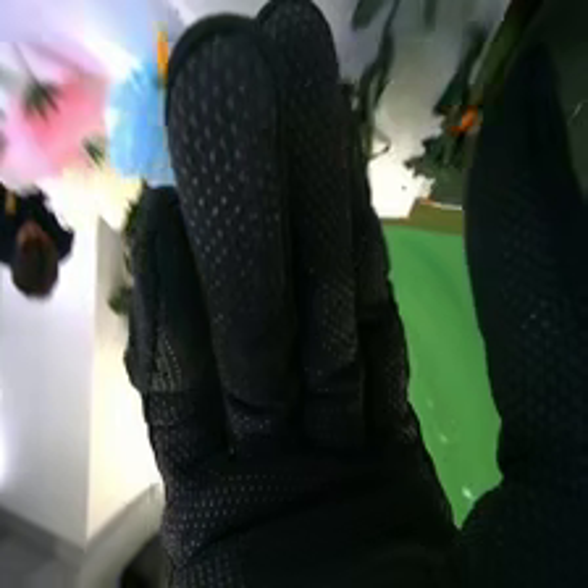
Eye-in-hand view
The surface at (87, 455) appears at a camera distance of 2.753 m.
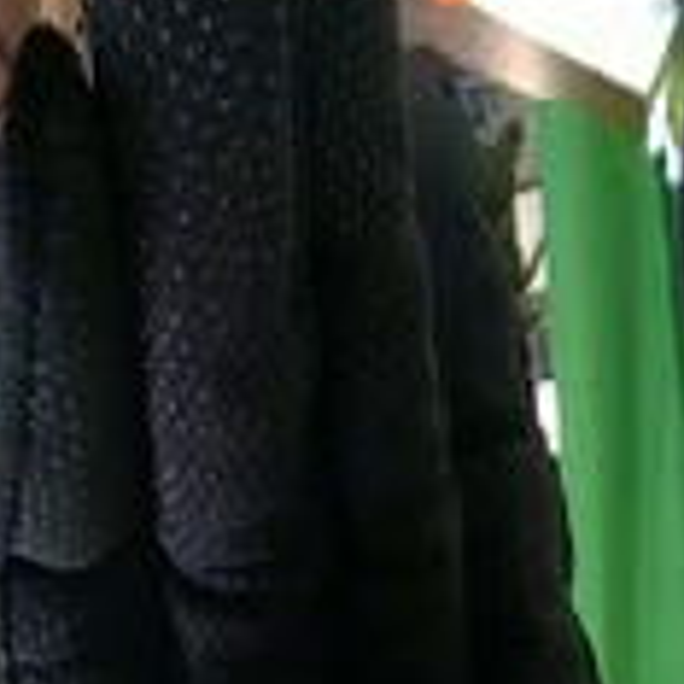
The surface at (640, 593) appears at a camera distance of 1.372 m.
